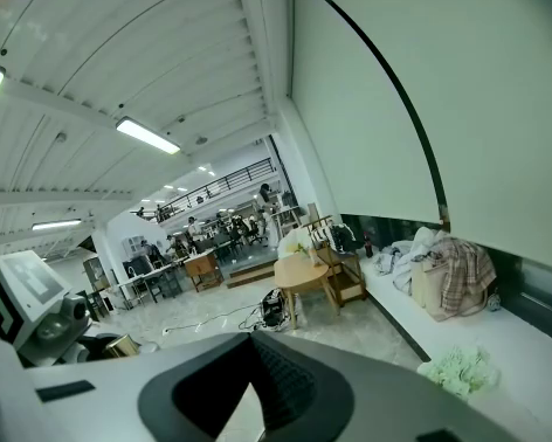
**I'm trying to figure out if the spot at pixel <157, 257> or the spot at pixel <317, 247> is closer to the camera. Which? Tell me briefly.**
The spot at pixel <317, 247> is closer.

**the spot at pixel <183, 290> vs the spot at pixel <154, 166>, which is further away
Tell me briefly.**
The spot at pixel <183, 290>.

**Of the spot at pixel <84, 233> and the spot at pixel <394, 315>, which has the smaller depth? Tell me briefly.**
Closer: the spot at pixel <394, 315>

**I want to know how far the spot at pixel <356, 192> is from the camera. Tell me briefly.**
5.5 feet.

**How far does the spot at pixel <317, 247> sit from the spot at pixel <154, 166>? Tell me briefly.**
It's about 11.6 feet.

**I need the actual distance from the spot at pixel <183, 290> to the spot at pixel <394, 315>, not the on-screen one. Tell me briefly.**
Straight line: 14.1 feet.

